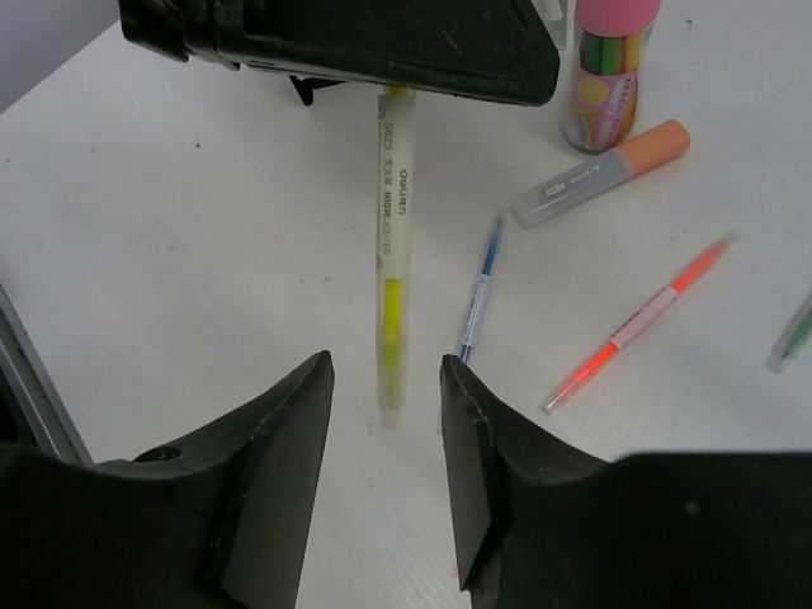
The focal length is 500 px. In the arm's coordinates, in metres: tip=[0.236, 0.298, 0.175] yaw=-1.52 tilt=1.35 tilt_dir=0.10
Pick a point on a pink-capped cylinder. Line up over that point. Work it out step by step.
Pink-capped cylinder: at (613, 28)
Spot straight below the gripper: (460, 457)
Error right in the image ≈ 0.104 m
Error up in the image ≈ 0.193 m
Image right, in the arm's axes = (cos(yaw), sin(yaw)) = (cos(-1.52), sin(-1.52)) = (0.051, -0.999)
Image up, in the arm's axes = (-sin(yaw), cos(yaw)) = (0.999, 0.051)
Move = error right × image right + error up × image up = 0.104 × (0.051, -0.999) + 0.193 × (0.999, 0.051) = (0.198, -0.094) m
Target = tip + move = (0.236, 0.298) + (0.198, -0.094) = (0.434, 0.204) m
Distance to move = √(0.198² + (-0.094)²) = 0.219 m
Lined up before the move (within 0.02 m)? 0.219 ≥ 0.02, so no
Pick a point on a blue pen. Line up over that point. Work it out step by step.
Blue pen: at (475, 317)
Spot straight below the gripper: (460, 457)
Error right in the image ≈ 0.014 m
Error up in the image ≈ 0.083 m
Image right, in the arm's axes = (cos(yaw), sin(yaw)) = (cos(-1.52), sin(-1.52)) = (0.051, -0.999)
Image up, in the arm's axes = (-sin(yaw), cos(yaw)) = (0.999, 0.051)
Move = error right × image right + error up × image up = 0.014 × (0.051, -0.999) + 0.083 × (0.999, 0.051) = (0.084, -0.010) m
Target = tip + move = (0.236, 0.298) + (0.084, -0.010) = (0.320, 0.288) m
Distance to move = √(0.084² + (-0.010)²) = 0.085 m
Lined up before the move (within 0.02 m)? 0.085 ≥ 0.02, so no
